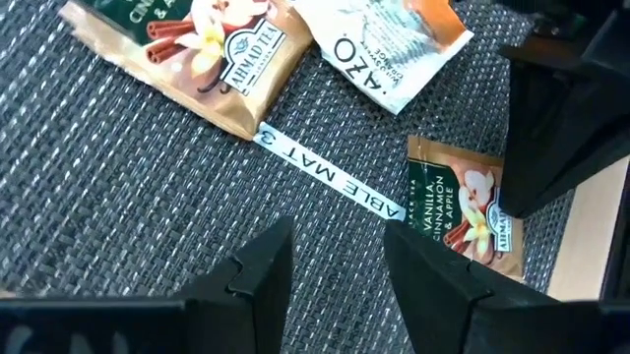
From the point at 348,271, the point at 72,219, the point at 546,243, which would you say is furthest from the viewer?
the point at 546,243

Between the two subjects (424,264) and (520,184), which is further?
(520,184)

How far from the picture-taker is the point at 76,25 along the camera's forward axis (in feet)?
0.382

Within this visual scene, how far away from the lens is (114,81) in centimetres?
12.2

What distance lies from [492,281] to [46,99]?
0.489ft

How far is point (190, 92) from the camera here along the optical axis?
0.125 m

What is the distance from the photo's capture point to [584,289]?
200 mm

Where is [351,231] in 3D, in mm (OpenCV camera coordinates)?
(16, 24, 148)

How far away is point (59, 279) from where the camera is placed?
10.9cm

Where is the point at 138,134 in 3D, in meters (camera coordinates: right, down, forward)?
(-0.069, -0.018, 0.122)

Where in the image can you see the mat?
(118,197)

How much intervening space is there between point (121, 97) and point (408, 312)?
0.126m

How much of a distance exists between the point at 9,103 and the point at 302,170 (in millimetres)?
108

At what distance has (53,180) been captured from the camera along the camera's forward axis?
112 millimetres

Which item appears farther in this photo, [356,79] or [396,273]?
[356,79]

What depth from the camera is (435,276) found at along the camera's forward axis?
0.071 metres

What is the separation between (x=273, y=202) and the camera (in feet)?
0.448

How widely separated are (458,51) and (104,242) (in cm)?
19.5
